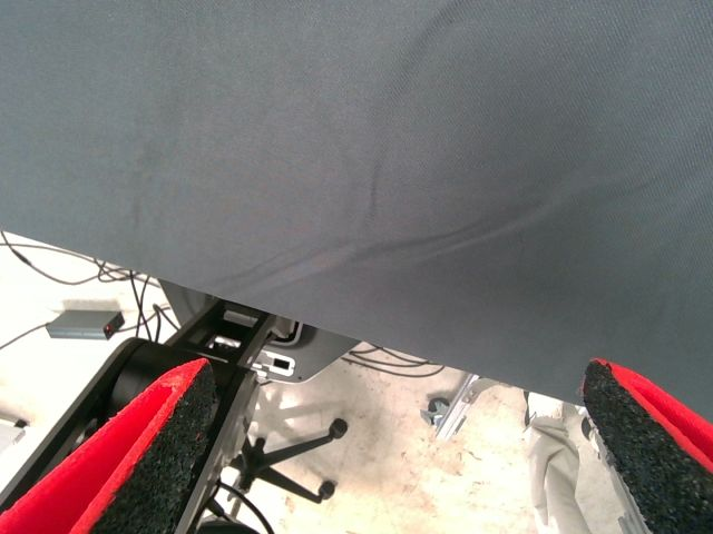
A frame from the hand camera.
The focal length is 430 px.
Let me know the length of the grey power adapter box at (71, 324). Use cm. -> roughly 23.9cm
